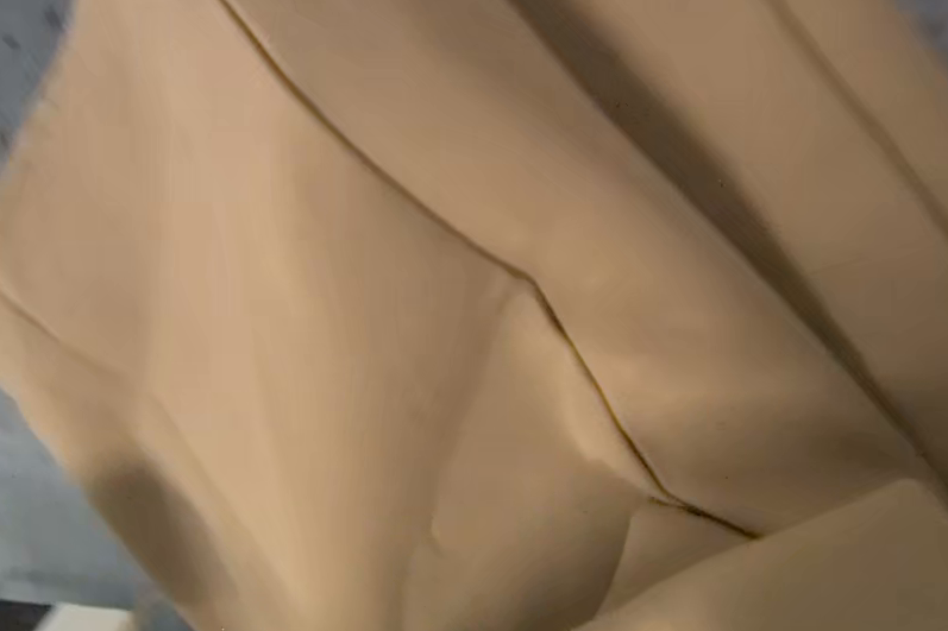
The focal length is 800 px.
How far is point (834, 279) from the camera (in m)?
0.13
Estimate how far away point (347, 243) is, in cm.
14.8
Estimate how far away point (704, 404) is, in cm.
14.0
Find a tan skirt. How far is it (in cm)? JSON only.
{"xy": [545, 319], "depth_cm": 14.9}
